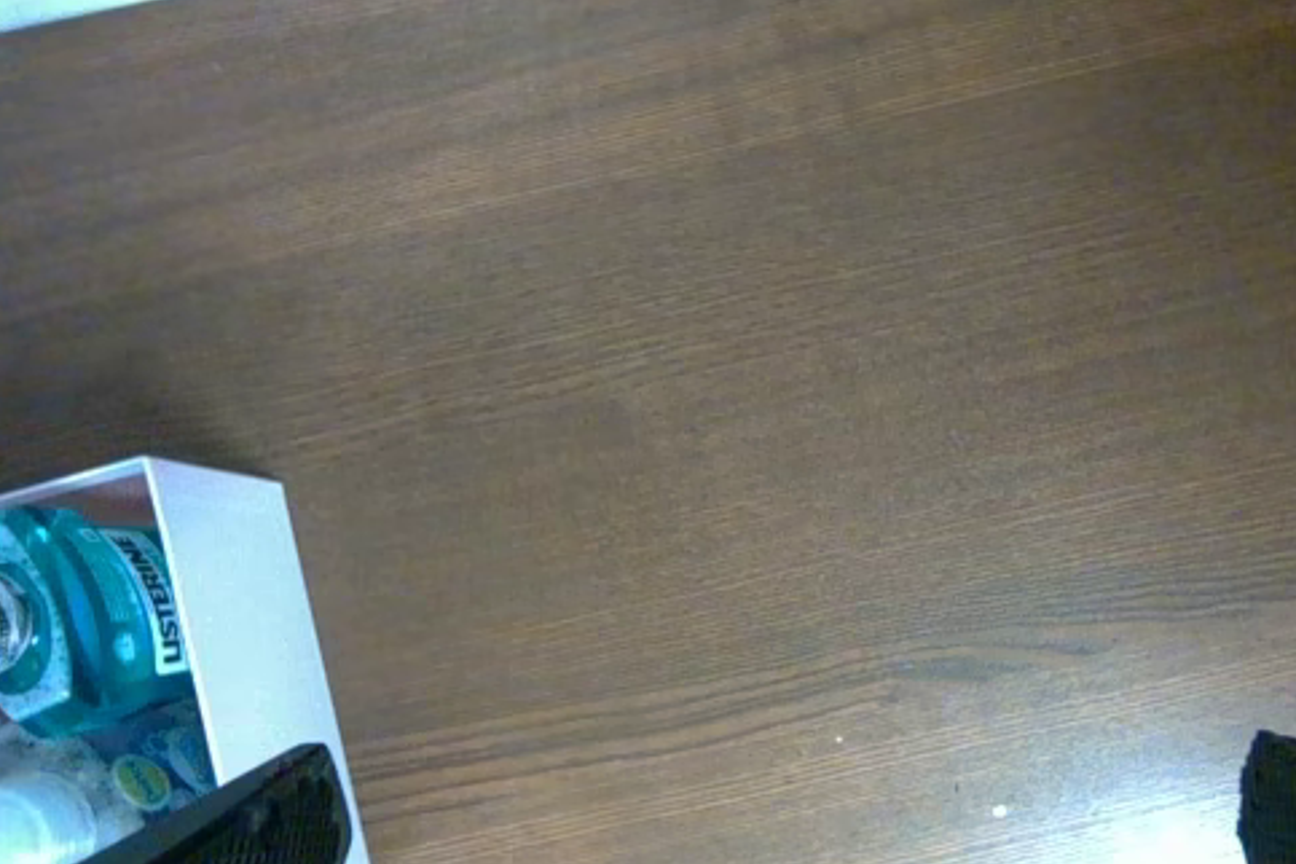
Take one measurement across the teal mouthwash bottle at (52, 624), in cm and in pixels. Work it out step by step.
Physical size ≈ 7.4 cm
Opposite edges: (52, 511), (52, 736)
Size in pixels = 736 - 511 = 225 px
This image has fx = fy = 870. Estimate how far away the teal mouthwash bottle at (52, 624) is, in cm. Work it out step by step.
Depth = focal length · physical size / size in pixels = 870 · 7.4 / 225 = 28.6 cm
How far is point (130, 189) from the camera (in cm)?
42.7
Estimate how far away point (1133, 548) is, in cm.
40.8
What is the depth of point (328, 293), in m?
0.42
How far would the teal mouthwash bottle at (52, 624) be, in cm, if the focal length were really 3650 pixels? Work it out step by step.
Depth = focal length · physical size / size in pixels = 3650 · 7.4 / 225 = 120.0 cm
